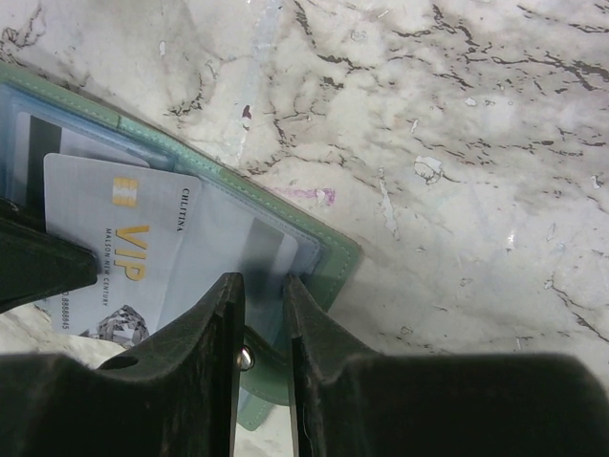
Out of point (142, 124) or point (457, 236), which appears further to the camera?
point (142, 124)

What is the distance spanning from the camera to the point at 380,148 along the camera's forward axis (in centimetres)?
12.9

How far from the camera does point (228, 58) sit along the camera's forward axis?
13.6cm

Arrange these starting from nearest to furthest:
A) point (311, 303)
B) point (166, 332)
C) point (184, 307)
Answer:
point (166, 332)
point (311, 303)
point (184, 307)

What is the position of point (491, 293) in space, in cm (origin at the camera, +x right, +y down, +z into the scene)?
(5.8, 2.0, 13.1)

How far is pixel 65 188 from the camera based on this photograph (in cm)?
14.5

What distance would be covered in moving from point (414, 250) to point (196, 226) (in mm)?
78

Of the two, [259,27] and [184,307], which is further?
[184,307]

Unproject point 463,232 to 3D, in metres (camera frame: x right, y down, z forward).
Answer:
(0.048, 0.001, 0.129)

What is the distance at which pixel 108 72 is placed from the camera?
15.3 centimetres

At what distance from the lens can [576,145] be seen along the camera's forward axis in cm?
11.2

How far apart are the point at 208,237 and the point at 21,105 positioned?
0.083m

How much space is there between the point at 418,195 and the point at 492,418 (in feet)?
0.340

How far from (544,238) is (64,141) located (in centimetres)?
16.1

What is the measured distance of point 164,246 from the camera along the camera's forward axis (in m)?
0.159

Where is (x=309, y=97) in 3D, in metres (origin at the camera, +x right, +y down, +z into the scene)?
(0.001, -0.041, 0.131)

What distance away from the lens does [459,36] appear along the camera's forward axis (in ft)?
0.371

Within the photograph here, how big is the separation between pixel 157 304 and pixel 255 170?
7.4cm

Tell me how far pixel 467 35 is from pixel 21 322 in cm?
25.8

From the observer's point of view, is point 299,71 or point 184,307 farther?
point 184,307

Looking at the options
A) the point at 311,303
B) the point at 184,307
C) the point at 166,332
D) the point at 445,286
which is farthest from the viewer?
the point at 184,307

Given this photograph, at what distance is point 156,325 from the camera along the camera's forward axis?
0.577ft

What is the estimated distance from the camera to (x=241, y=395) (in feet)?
0.588
